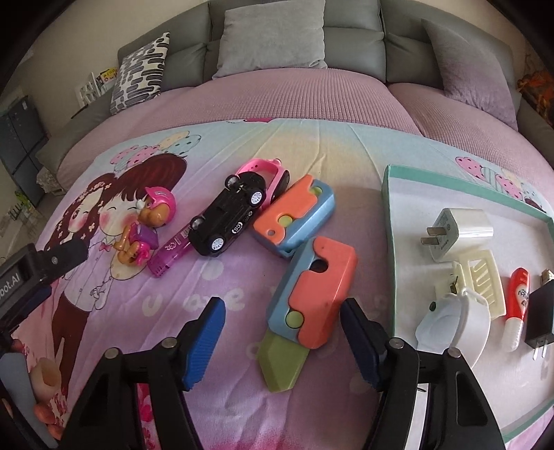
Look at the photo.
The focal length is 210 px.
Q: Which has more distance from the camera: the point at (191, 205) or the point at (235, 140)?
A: the point at (235, 140)
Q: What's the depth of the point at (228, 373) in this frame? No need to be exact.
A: 12 centimetres
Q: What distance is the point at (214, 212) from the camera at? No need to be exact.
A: 15 centimetres
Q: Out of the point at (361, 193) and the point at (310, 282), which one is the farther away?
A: the point at (361, 193)
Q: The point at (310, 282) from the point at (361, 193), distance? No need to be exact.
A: 11 centimetres
